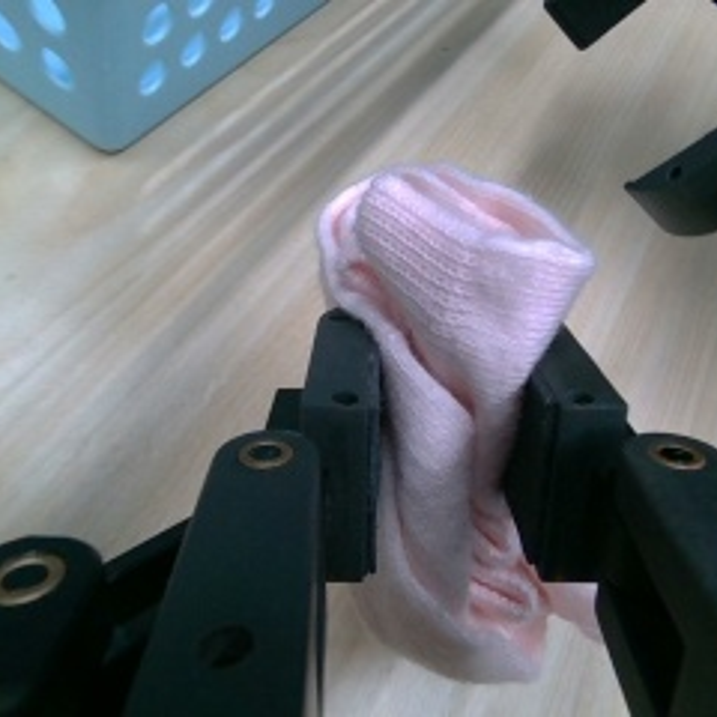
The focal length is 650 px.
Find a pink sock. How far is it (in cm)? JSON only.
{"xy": [455, 267], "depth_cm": 8.5}
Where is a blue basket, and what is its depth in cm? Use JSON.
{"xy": [109, 61], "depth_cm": 14.0}
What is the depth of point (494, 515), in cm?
9.6
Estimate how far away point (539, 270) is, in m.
0.084
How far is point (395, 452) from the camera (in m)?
0.093
